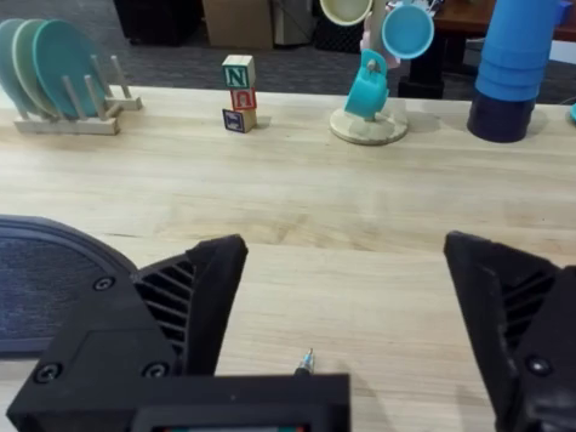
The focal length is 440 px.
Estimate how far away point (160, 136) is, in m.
0.548
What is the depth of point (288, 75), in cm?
279.7
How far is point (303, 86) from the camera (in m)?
2.687
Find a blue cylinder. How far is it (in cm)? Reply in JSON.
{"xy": [519, 38], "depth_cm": 47.0}
